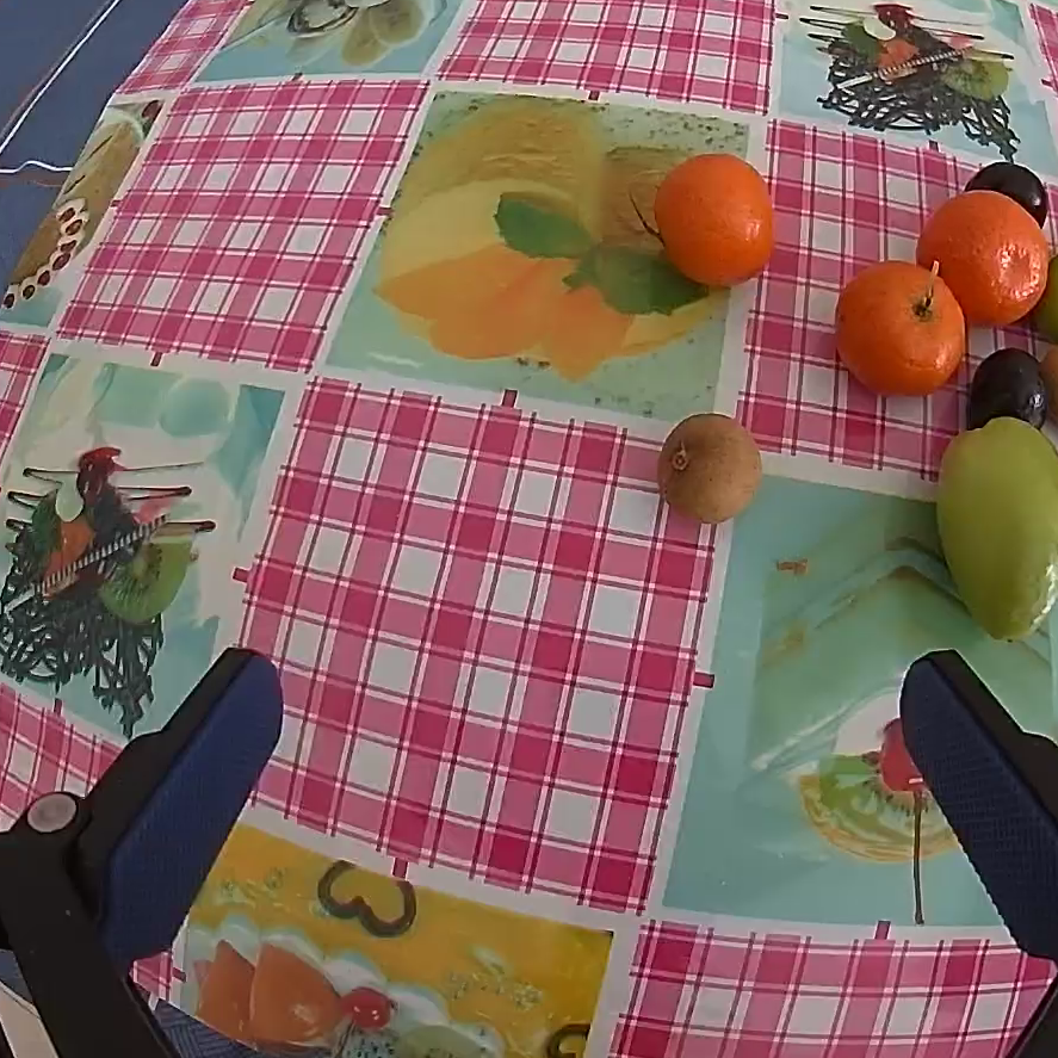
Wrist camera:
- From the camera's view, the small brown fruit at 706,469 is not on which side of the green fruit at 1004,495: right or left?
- right
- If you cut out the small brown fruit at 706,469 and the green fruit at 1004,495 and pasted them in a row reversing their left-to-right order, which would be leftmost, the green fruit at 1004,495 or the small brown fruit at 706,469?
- the green fruit
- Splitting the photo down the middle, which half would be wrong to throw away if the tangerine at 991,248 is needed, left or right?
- right
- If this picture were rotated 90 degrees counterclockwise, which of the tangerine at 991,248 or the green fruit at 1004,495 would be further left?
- the tangerine
